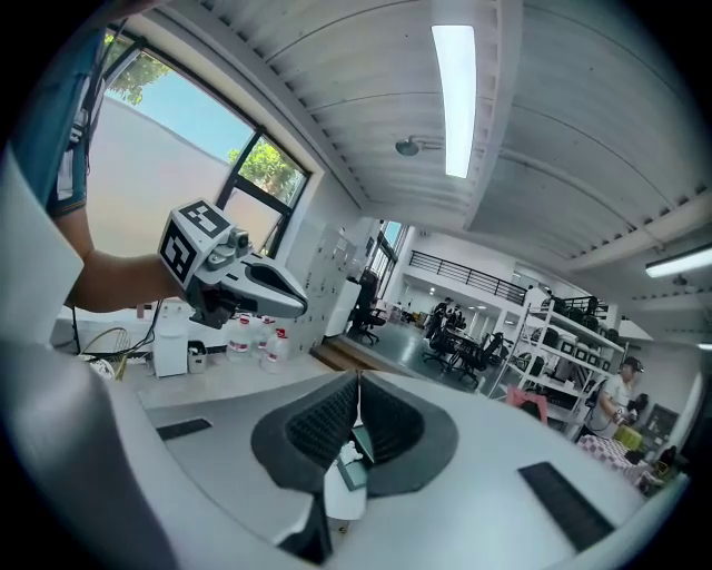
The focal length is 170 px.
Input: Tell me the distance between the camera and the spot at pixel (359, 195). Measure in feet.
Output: 13 ft
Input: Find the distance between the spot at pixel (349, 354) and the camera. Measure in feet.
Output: 12 ft
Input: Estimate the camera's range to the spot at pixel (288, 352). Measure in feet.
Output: 10 ft
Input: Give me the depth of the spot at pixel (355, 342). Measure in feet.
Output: 14 ft
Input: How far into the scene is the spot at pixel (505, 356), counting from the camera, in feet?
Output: 21 ft
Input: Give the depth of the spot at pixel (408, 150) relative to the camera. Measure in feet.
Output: 5 ft
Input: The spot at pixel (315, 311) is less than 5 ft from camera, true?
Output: No
